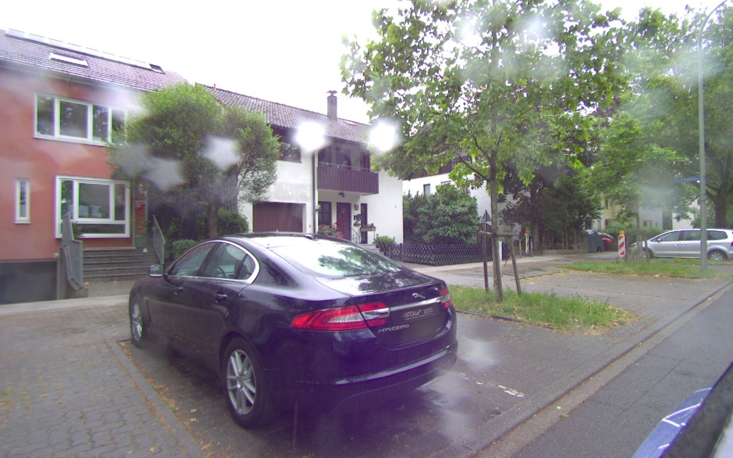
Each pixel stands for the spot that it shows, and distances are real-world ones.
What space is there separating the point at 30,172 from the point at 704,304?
1894cm

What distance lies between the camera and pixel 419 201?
30.2 metres

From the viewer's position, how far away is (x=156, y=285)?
456cm

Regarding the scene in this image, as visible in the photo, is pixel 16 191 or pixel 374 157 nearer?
pixel 374 157

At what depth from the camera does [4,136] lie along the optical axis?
1243cm

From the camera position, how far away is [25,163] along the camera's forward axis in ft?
41.8

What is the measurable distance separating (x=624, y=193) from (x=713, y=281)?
13.1 ft

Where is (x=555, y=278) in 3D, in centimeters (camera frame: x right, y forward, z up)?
(607, 1264, -152)

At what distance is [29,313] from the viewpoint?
6.78 meters

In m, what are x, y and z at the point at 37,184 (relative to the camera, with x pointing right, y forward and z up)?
(-11.03, 12.97, 1.45)

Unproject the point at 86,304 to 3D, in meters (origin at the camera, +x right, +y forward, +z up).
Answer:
(-5.43, 7.50, -1.41)

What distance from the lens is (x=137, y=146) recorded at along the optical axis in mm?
10133

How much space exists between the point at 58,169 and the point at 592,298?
16.6 metres

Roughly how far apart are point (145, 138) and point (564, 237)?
976 inches

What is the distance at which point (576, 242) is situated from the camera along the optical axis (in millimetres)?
27206

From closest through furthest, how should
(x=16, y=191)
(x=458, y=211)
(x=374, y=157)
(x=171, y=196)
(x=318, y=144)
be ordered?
1. (x=374, y=157)
2. (x=171, y=196)
3. (x=16, y=191)
4. (x=318, y=144)
5. (x=458, y=211)

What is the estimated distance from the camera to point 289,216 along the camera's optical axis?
16771mm

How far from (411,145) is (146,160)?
25.2 feet

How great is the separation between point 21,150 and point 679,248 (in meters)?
28.6

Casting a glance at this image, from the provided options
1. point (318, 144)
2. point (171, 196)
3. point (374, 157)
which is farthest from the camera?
point (318, 144)

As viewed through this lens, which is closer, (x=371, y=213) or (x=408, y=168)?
(x=408, y=168)

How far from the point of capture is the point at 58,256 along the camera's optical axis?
1302 cm
